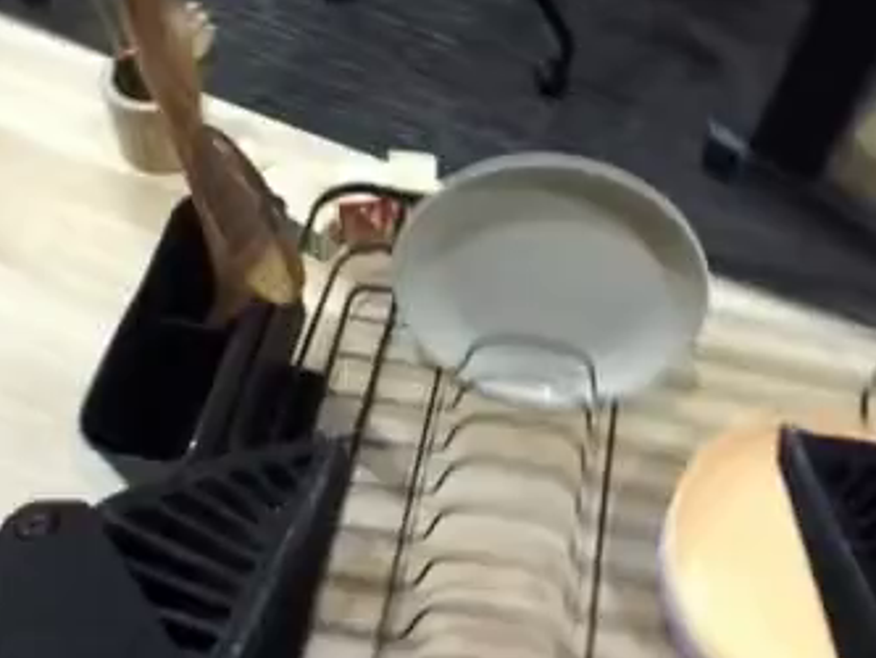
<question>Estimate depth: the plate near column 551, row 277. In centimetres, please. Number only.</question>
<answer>54.5</answer>
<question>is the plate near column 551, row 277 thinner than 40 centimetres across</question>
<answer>Yes.</answer>
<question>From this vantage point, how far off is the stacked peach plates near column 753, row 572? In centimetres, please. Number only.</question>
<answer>51.2</answer>
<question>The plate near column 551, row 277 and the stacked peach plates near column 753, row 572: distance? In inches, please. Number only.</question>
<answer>7.7</answer>
